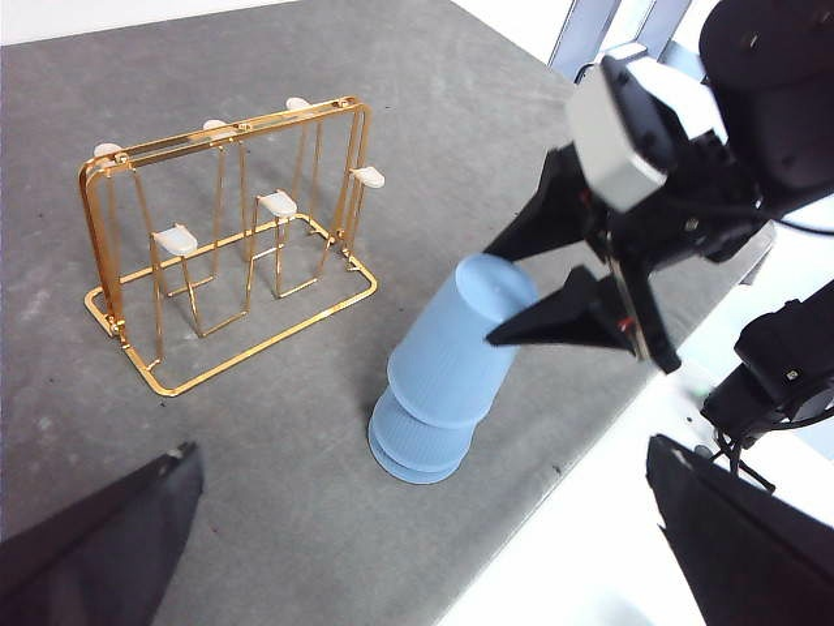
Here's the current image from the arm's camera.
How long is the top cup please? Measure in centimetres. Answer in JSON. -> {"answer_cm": 12.7}
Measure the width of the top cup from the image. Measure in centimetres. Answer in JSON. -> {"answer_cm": 6.6}
